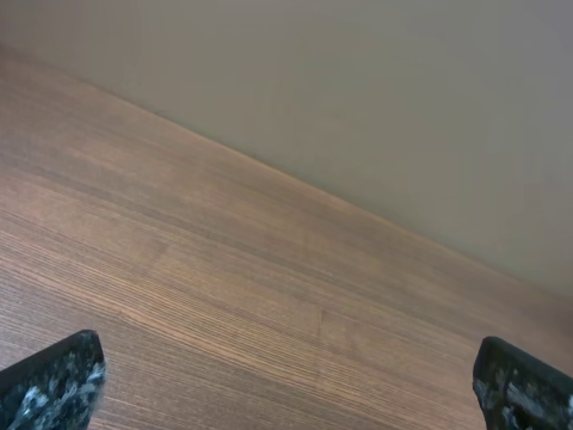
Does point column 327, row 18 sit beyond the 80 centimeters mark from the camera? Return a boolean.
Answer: false
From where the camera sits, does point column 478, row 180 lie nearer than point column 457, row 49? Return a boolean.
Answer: false
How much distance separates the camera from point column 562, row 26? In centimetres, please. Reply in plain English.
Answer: In this image, the depth of point column 562, row 26 is roughly 51.4 centimeters.
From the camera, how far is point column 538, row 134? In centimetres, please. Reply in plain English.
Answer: The depth of point column 538, row 134 is 58.3 centimeters.
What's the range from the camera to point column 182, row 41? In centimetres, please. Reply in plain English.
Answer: The depth at point column 182, row 41 is 56.3 centimeters.
